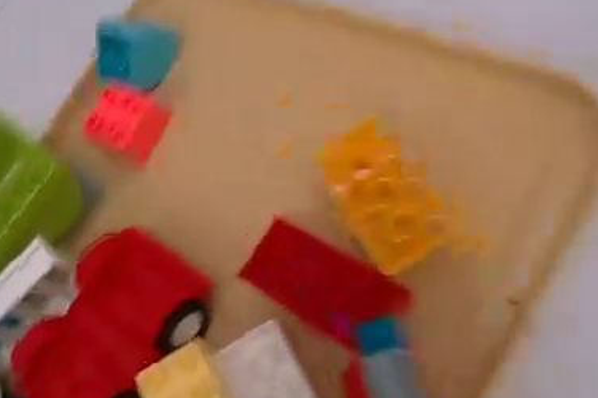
**Question:** Is the breadth of the light blue block at [137, 53] smaller than 1 inch?
**Answer:** no

**Question:** What would you say the width of the orange block at [384, 199] is? Answer in inches.
**Answer:** 1.5 inches

**Question:** Please compare the light blue block at [137, 53] and the flat red block at [322, 277] and say which is nearer to the camera.
**Answer:** the flat red block

**Question:** The small red block at [131, 121] width? Answer in inches.
**Answer:** 1.4 inches

**Question:** From the camera's point of view, is the green block at [3, 193] or the orange block at [384, 199] farther away?
**Answer:** the green block

